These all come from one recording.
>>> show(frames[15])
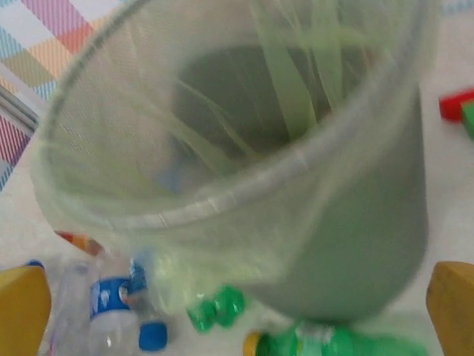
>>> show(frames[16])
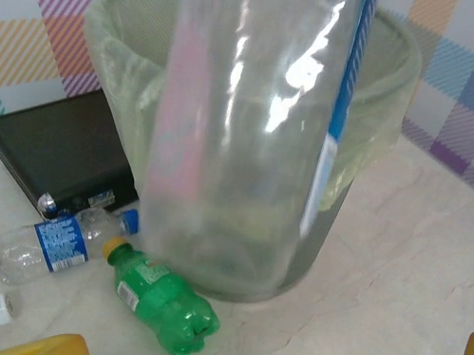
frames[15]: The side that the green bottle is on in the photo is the right.
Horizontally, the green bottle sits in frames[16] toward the left.
